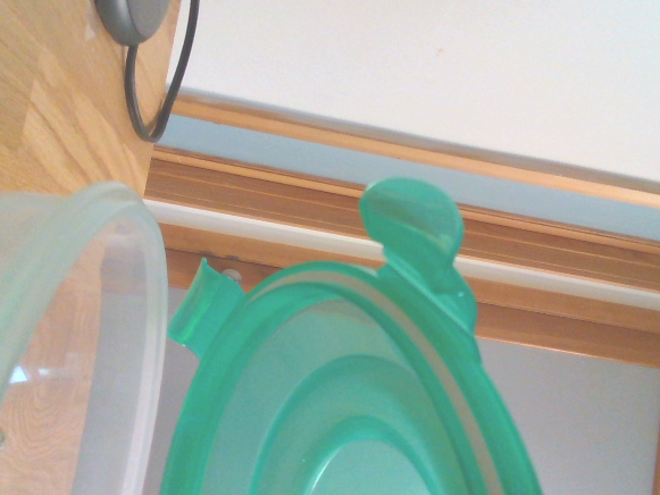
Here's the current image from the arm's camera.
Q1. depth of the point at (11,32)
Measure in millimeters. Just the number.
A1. 257

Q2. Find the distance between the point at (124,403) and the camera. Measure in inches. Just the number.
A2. 8.9

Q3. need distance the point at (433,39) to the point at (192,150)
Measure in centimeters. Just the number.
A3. 79.2

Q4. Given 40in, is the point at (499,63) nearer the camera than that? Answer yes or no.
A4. Yes

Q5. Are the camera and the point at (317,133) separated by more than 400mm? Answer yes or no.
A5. Yes

